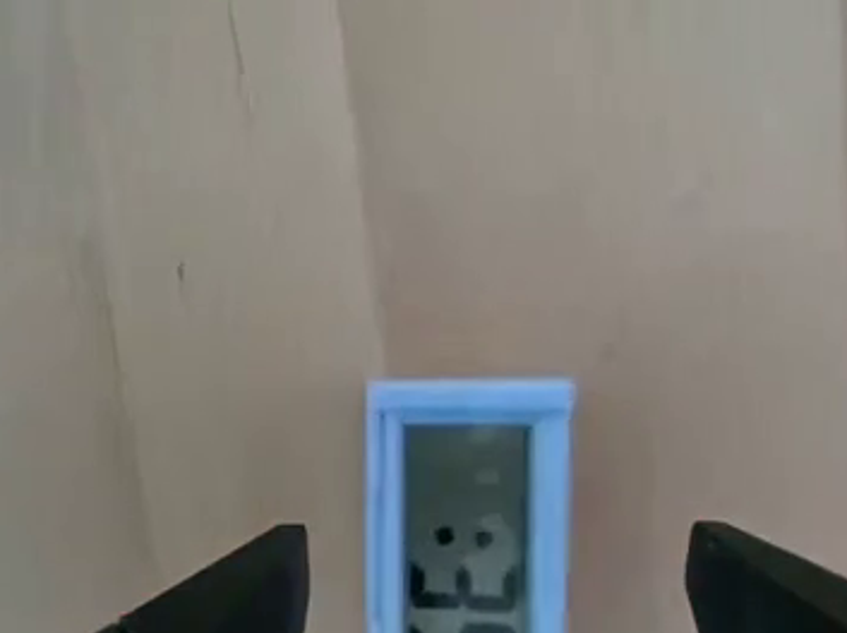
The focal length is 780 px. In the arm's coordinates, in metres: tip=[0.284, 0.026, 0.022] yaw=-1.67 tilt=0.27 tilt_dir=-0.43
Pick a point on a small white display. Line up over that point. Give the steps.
Small white display: pixel (471, 557)
Spot straight below the gripper: (483, 520)
Offset right in the picture ~ -0.001 m
Offset up in the picture ~ -0.006 m
Picture right, in the arm's axes = (cos(yaw), sin(yaw)) = (cos(-1.67), sin(-1.67)) = (-0.099, -0.995)
Picture up, in the arm's axes = (-sin(yaw), cos(yaw)) = (0.995, -0.099)
Move = offset right * picture right + offset up * picture up = -0.001 * (-0.099, -0.995) + (-0.006) * (0.995, -0.099) = (-0.006, 0.002) m
New position = tip + move = (0.284, 0.026) + (-0.006, 0.002) = (0.278, 0.028) m
Distance to move = sqrt((-0.006)**2 + 0.002**2) = 0.006 m
Already lined up (within 0.02 m)? 0.006 < 0.02, so yes
